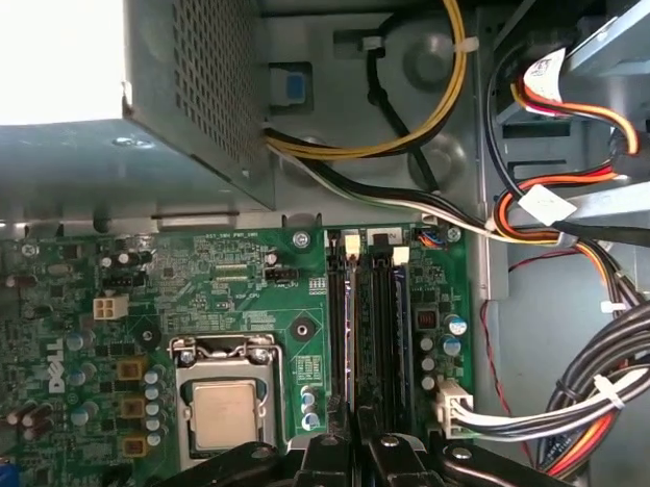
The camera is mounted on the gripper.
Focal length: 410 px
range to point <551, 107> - 13.9 centimetres.
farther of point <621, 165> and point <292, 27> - Point <292, 27>.
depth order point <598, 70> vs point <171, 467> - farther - Point <171, 467>.
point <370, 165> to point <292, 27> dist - 8.2 centimetres.
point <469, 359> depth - 19.2 centimetres.
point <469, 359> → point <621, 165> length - 10.7 centimetres.
